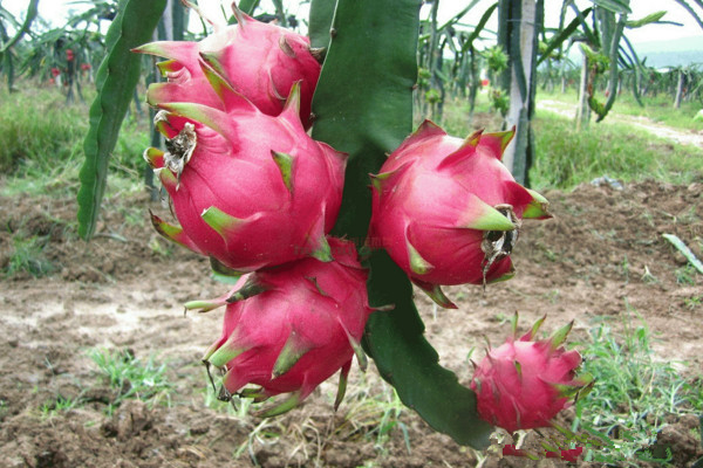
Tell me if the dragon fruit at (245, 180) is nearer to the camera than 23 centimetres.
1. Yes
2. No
2
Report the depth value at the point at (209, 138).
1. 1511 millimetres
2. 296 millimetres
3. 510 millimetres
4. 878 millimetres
3
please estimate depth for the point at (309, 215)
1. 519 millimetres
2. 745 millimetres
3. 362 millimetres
1
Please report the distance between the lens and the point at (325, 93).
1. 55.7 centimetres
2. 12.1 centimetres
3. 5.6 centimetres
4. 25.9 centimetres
1
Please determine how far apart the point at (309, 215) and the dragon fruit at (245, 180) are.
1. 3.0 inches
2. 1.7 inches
2
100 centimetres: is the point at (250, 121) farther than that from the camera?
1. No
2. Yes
1
